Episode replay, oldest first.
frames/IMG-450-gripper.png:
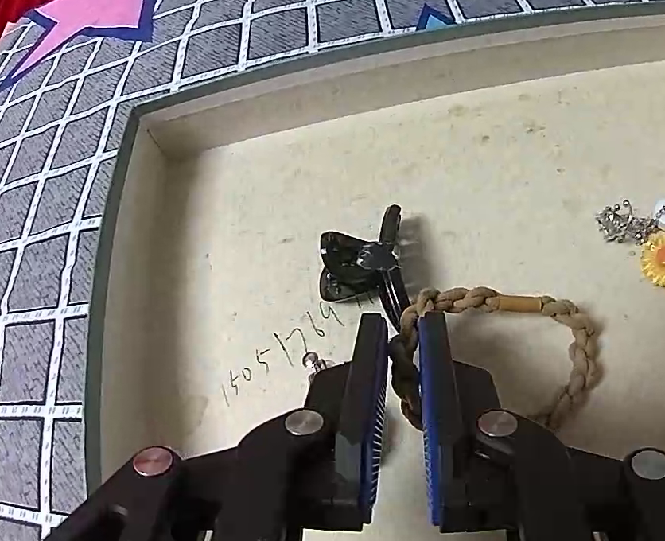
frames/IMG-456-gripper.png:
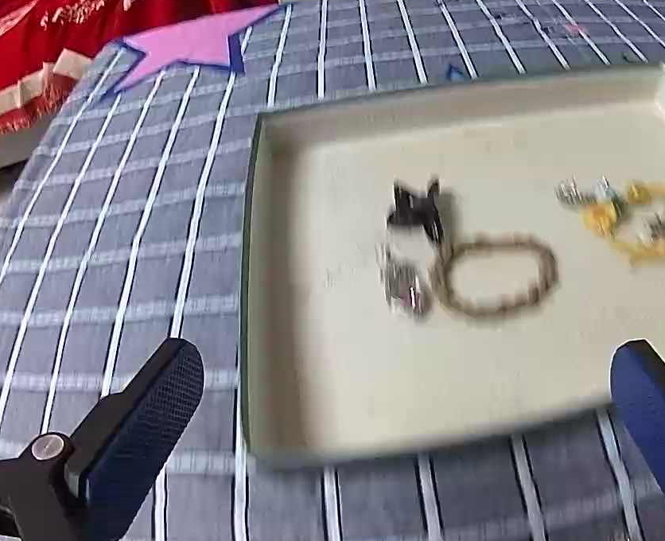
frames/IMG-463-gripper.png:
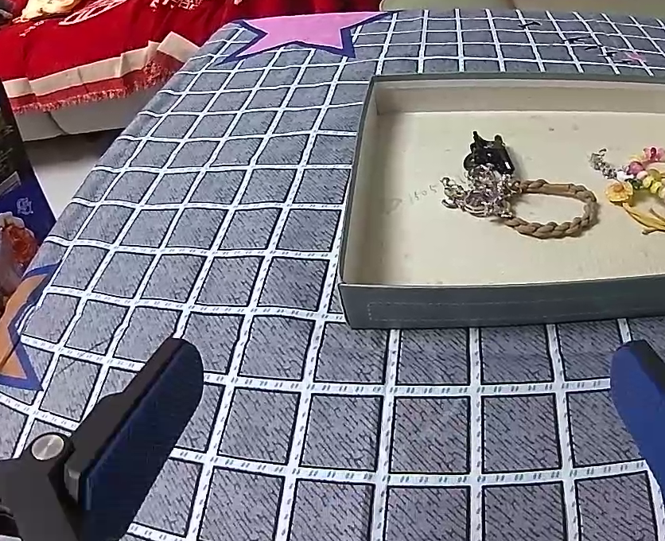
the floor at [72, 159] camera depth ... 139 cm.
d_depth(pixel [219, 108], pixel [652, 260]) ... 20 cm.
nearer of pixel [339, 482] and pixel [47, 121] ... Pixel [339, 482].
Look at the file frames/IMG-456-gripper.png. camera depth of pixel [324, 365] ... 20 cm.
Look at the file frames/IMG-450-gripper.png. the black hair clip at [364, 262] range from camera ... 14 cm.
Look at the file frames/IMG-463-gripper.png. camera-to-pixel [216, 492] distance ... 20 cm.
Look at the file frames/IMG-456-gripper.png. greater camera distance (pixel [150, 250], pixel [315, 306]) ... Pixel [150, 250].
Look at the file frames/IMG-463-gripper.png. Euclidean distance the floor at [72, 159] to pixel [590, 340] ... 157 cm.
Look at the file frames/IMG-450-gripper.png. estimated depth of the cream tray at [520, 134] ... 18 cm.
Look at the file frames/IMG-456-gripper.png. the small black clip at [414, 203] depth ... 23 cm.
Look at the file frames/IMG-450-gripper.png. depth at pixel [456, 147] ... 18 cm.
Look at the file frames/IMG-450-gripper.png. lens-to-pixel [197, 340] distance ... 17 cm.
